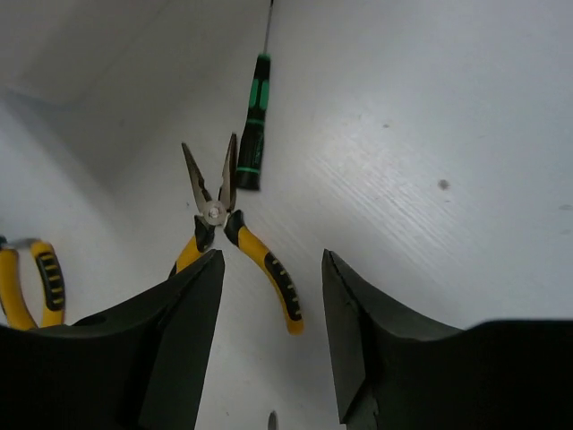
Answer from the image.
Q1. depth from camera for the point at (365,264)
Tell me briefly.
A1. About 245 mm from the camera.

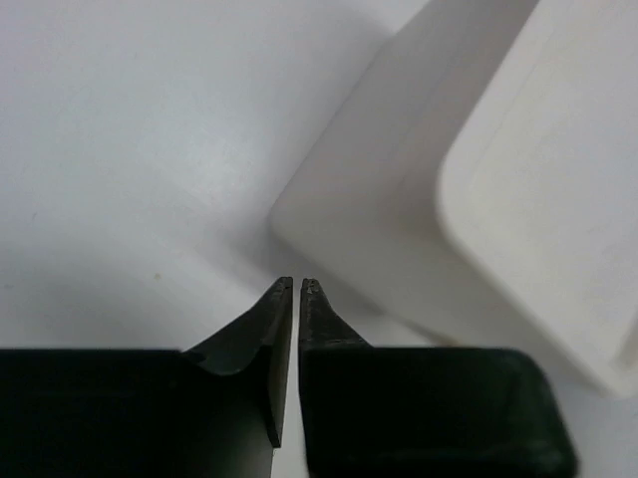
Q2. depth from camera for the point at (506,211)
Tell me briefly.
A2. About 194 mm from the camera.

